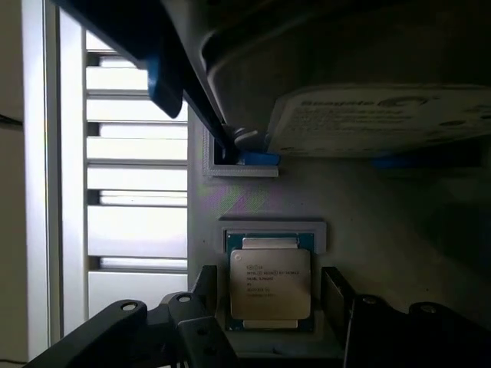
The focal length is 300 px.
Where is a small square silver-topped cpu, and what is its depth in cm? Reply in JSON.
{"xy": [270, 279], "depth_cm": 15.4}
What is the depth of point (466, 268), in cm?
16.5
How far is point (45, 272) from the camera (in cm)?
17.6
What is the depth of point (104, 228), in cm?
17.6
